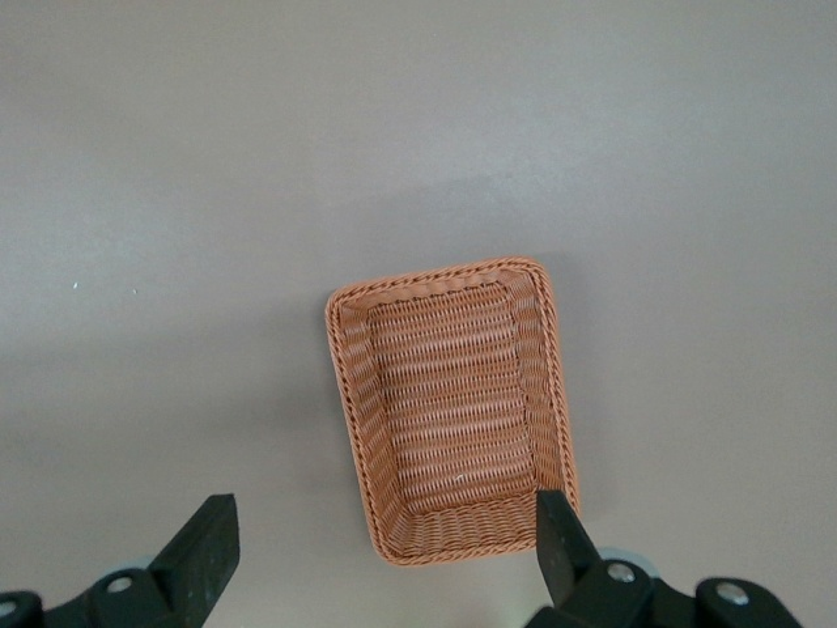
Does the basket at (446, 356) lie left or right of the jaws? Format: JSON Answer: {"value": "right"}
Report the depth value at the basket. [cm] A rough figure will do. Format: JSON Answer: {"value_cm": 61}
